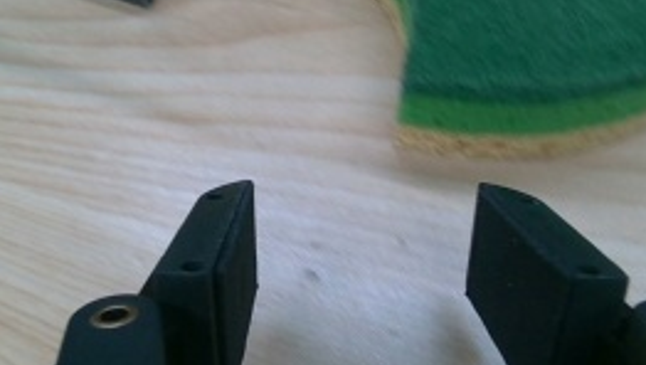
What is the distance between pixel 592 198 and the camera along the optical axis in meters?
0.131

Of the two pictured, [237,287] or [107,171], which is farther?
[107,171]

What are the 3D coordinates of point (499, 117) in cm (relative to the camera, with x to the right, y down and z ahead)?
(4.1, -1.5, 12.5)

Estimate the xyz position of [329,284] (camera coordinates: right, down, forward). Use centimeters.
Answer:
(0.1, 2.3, 12.1)

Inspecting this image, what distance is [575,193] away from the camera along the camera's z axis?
5.19 inches

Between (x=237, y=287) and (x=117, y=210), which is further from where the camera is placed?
(x=117, y=210)

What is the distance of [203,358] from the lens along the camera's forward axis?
7.4cm

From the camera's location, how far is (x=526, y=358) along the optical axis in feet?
0.263

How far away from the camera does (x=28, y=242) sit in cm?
13.1

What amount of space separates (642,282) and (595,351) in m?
0.056

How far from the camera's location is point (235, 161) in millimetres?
142

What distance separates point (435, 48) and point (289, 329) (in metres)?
0.071

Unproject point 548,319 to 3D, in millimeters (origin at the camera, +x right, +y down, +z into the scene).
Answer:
(32, 19, 75)

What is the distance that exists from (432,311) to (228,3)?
0.122 m

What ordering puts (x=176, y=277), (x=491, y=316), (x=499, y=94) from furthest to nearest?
(x=499, y=94) → (x=491, y=316) → (x=176, y=277)

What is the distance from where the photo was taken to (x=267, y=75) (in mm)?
160

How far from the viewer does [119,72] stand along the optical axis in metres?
0.163

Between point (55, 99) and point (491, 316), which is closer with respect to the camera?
point (491, 316)

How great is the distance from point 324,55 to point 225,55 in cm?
3.0

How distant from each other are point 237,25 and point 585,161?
0.110 metres

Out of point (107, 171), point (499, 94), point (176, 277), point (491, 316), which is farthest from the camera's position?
point (107, 171)

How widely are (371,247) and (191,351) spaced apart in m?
0.061

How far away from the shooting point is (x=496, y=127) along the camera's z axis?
0.420 feet
